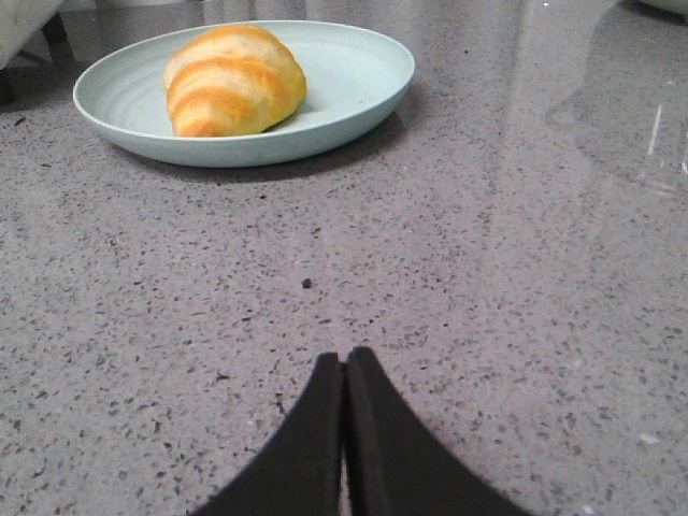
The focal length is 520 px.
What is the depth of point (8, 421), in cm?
15.9
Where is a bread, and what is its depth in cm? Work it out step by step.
Position in the image: (234, 81)
Edge pixels: (165, 87), (303, 73)
Size in the image = sqrt((303 - 165)**2 + (87 - 73)**2) = 139 px
Actual size ~ 7.9 cm
Distance = focal length * actual size / size in the image = 520 * 7.9 / 139 = 29.6 cm
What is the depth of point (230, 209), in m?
0.250
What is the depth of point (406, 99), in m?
0.350
